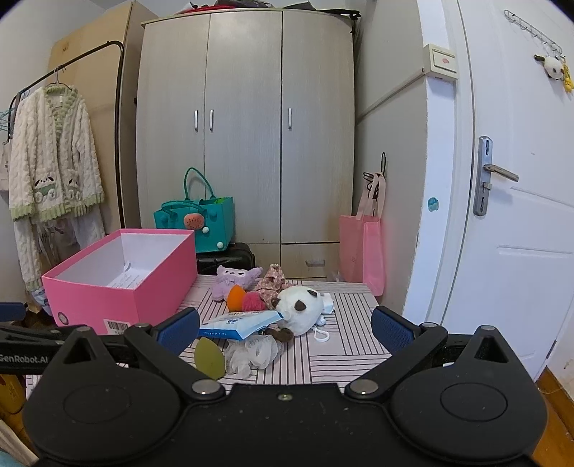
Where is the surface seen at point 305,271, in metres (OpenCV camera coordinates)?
(0.107, 0.109, 1.362)

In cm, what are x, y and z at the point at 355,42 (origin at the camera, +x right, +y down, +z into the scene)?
(37.2, -108.6, 105.9)

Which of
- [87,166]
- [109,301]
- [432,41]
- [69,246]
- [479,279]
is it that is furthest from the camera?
[69,246]

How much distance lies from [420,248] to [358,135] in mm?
804

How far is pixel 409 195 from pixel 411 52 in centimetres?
43.4

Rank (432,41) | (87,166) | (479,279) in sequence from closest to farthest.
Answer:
1. (432,41)
2. (479,279)
3. (87,166)

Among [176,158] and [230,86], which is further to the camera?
[176,158]

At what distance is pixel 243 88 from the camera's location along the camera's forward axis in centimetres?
104.4

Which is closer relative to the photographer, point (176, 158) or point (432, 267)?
point (432, 267)

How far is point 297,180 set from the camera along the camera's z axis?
1.209 metres

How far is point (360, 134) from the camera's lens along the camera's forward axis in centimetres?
117.7

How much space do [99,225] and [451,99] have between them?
1658 mm

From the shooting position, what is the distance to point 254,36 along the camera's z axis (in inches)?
37.58

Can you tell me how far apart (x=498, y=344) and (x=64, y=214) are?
1.441 metres

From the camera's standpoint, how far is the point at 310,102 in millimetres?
1093

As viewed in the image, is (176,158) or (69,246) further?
(69,246)

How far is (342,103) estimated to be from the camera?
3.623 ft

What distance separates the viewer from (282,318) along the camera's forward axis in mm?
372

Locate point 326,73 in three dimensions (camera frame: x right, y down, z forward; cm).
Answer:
(19.7, -82.2, 104.9)

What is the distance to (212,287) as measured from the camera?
1.819ft

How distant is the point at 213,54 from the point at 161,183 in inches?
26.32

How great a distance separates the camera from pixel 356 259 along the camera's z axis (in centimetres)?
96.3

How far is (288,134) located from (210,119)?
36.4 centimetres
